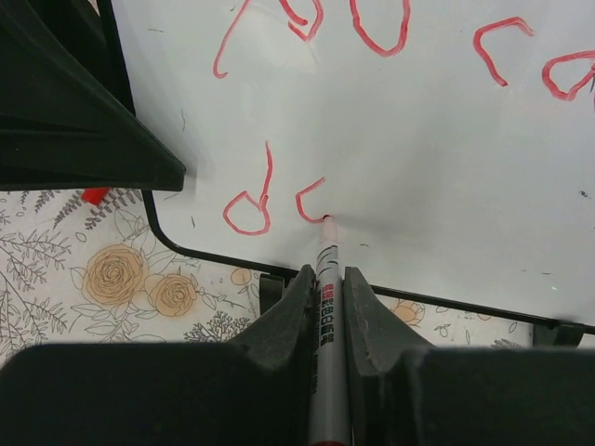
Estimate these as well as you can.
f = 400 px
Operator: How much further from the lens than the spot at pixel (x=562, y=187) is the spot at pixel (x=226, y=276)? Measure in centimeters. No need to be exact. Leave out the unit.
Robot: 9
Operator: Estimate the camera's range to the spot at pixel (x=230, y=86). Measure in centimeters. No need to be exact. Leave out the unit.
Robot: 18
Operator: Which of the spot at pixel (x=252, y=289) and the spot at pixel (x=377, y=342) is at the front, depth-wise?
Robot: spot at pixel (x=377, y=342)
